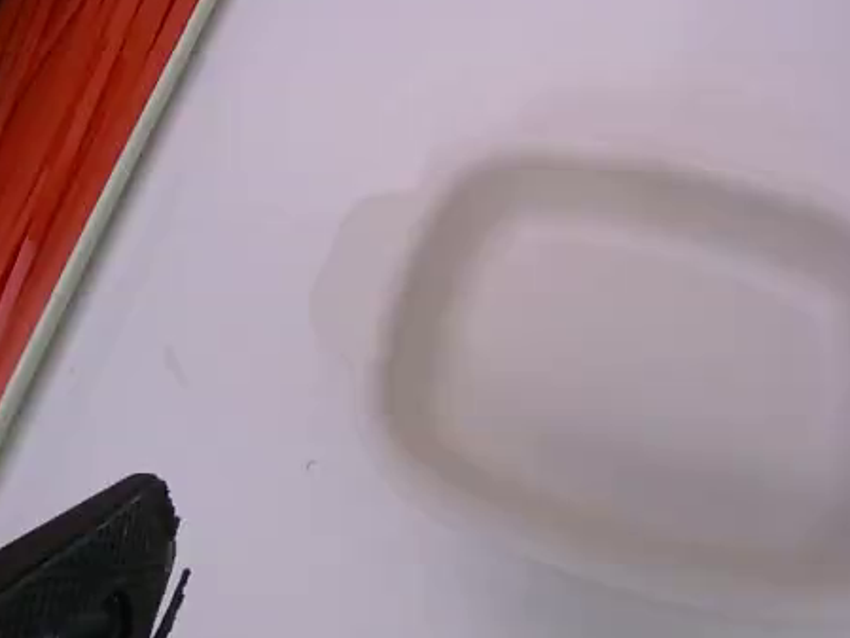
The lateral correction needed for the dish at column 654, row 364 is to the right.
The approach-axis offset between the TCP and the dish at column 654, row 364 is 16.4 cm.
